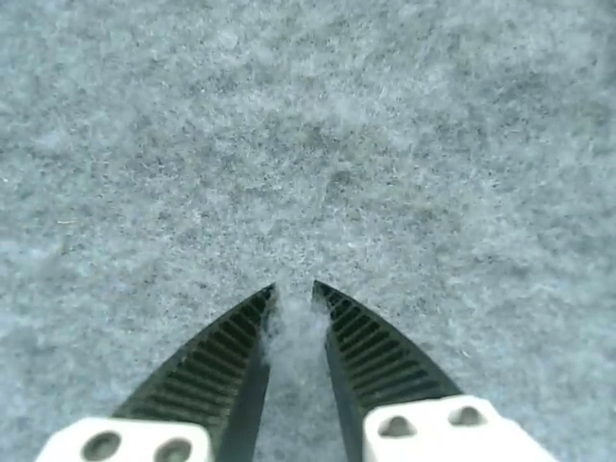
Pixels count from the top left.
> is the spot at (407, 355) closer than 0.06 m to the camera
No.
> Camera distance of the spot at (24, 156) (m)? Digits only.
0.142
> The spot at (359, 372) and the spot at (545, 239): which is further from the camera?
spot at (545, 239)
